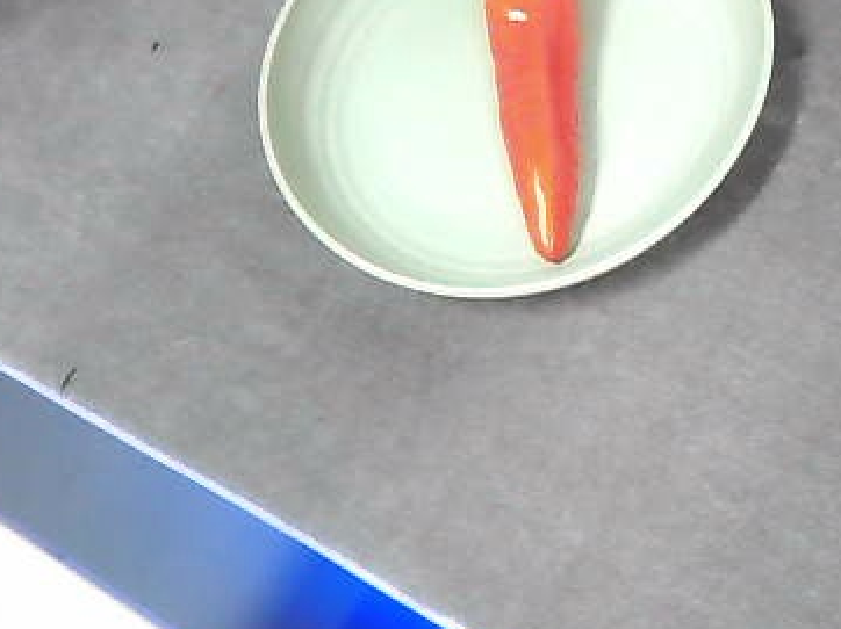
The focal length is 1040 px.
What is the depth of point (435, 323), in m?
0.392
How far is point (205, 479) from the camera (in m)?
0.388
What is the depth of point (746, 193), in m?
0.384
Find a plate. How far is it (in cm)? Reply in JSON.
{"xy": [386, 154], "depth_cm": 41.5}
